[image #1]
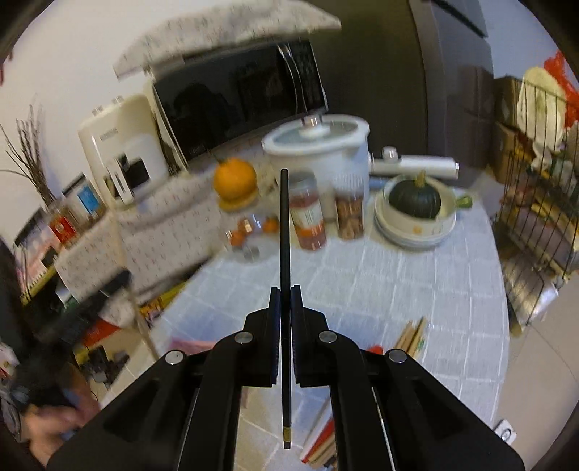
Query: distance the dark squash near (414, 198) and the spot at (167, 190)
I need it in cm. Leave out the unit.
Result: 59.2
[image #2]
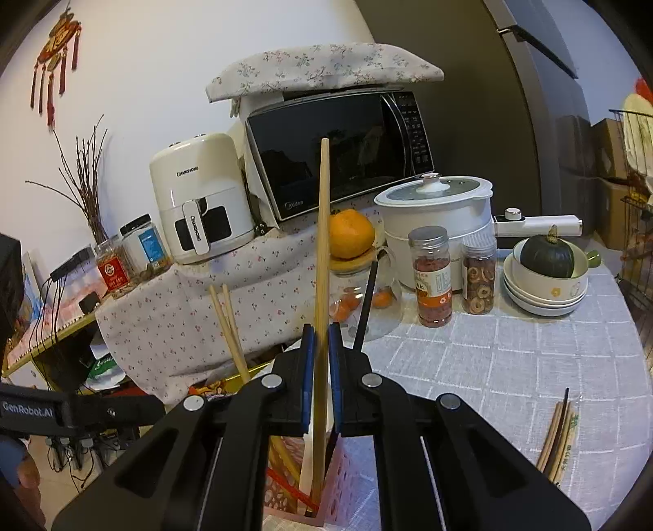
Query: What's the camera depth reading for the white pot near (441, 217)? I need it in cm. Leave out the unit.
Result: 34.8
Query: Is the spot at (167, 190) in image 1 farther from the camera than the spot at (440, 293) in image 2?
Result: yes
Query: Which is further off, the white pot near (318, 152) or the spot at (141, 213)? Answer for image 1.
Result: spot at (141, 213)
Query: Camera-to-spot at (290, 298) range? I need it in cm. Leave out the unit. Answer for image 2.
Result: 62.2
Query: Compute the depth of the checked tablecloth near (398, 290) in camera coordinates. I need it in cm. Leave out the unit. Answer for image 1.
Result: 32.3
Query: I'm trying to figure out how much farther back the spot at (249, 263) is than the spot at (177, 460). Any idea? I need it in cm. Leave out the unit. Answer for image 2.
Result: 52.4
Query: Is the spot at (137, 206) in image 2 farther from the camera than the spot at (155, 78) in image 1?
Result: yes
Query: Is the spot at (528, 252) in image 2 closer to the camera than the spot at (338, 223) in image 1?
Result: yes
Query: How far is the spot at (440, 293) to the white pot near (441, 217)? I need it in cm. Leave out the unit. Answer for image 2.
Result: 11.6
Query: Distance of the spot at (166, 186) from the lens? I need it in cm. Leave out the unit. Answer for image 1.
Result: 55.0
